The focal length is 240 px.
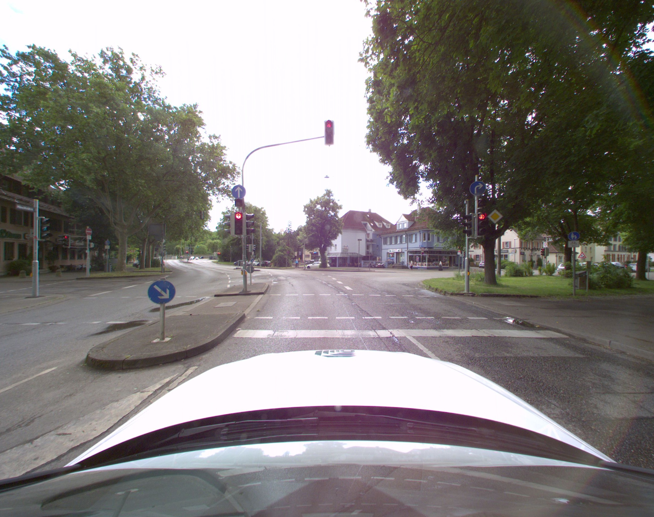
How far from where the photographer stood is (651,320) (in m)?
6.25

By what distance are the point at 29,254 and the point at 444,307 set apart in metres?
36.2

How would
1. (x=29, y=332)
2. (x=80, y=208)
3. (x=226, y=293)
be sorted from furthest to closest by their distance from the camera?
1. (x=80, y=208)
2. (x=226, y=293)
3. (x=29, y=332)

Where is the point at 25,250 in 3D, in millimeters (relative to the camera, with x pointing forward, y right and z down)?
(23286, -29129, -660)

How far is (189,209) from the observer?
1269 inches

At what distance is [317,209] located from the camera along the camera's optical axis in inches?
1321

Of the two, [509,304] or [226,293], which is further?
[226,293]

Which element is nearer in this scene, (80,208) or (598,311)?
(598,311)

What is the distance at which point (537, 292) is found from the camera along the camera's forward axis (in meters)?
11.3

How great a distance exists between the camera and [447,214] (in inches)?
553

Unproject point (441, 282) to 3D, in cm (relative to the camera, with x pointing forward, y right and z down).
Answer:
(1614, 725, 165)

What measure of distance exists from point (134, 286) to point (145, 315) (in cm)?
1062

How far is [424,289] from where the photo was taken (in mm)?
12872

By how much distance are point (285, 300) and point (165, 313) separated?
12.1ft

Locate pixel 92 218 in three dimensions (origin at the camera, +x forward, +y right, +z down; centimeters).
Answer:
(2645, -2585, -414)

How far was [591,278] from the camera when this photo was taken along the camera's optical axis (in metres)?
13.5

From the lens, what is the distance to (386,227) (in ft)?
207

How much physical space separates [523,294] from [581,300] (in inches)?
77.4

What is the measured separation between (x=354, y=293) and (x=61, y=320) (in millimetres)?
9065

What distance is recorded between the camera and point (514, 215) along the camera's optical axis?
12.4 m

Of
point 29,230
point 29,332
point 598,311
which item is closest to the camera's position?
point 29,332

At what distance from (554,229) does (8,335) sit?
112ft

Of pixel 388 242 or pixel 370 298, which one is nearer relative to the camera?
pixel 370 298
